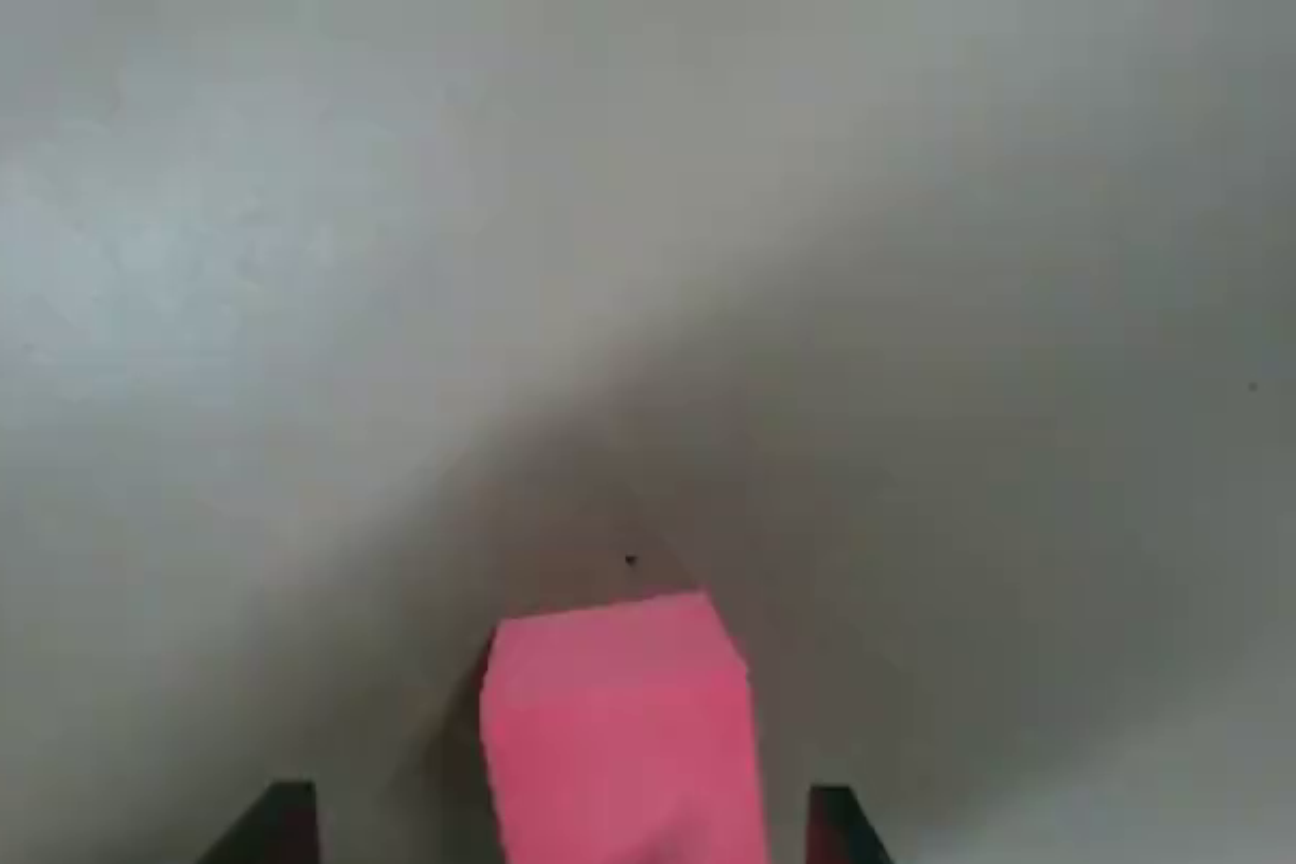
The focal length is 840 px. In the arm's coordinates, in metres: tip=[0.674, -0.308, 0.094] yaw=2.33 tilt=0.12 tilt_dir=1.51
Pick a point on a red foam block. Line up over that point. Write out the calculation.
Red foam block: pixel (624, 757)
Spot straight below the gripper: (566, 724)
Offset right in the image ≈ 0.013 m
Offset up in the image ≈ -0.008 m
Image right, in the arm's axes = (cos(yaw), sin(yaw)) = (cos(2.33), sin(2.33)) = (-0.688, 0.725)
Image up, in the arm's axes = (-sin(yaw), cos(yaw)) = (-0.725, -0.688)
Move = offset right × image right + offset up × image up = 0.013 × (-0.688, 0.725) + (-0.008) × (-0.725, -0.688) = (-0.003, 0.015) m
Goal = tip + move = (0.674, -0.308) + (-0.003, 0.015) = (0.671, -0.293) m
Length of the move = √((-0.003)² + 0.015²) = 0.015 m
Lined up to begin with (within 0.02 m)? 0.015 < 0.02, so yes
